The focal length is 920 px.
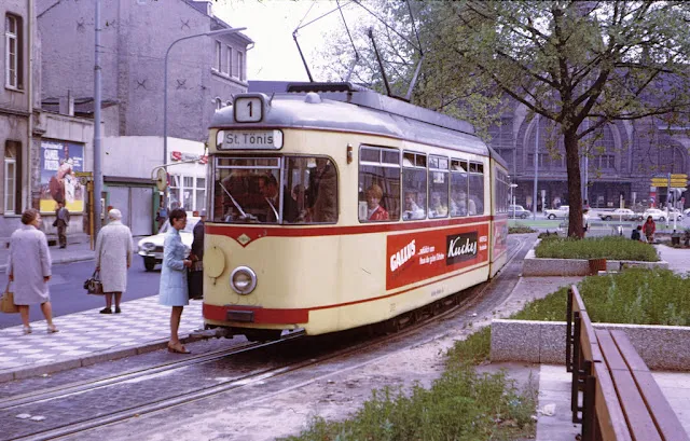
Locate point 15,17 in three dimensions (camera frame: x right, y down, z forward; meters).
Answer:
(-11.22, -6.90, 31.30)

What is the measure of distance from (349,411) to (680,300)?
4985mm

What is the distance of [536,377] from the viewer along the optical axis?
28.7ft

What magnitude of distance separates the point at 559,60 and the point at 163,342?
15.2m

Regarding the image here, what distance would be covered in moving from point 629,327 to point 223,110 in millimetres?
5080

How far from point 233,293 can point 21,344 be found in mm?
2969

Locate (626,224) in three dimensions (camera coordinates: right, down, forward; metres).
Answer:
(20.66, 0.32, 67.31)

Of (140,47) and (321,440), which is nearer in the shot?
(321,440)

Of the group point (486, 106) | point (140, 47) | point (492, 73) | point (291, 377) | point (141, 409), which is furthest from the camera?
point (140, 47)

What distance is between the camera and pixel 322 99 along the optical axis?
1149 centimetres

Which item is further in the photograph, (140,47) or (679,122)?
(140,47)

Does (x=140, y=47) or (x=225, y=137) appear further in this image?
(x=140, y=47)

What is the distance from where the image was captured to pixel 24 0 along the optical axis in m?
31.5

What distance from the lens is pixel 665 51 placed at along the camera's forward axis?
75.3 feet

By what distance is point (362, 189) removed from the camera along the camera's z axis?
1102 centimetres

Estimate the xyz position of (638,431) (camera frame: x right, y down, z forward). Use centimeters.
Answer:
(128, 92, 401)

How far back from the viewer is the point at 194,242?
1284 centimetres

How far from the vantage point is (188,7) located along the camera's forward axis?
50.9 meters

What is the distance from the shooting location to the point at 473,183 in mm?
16312

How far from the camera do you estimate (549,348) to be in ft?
31.1

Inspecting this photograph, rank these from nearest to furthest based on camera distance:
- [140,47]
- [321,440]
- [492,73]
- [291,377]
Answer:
[321,440], [291,377], [492,73], [140,47]

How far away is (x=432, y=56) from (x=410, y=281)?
44.7 ft

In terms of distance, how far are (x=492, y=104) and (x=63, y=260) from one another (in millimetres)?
14631
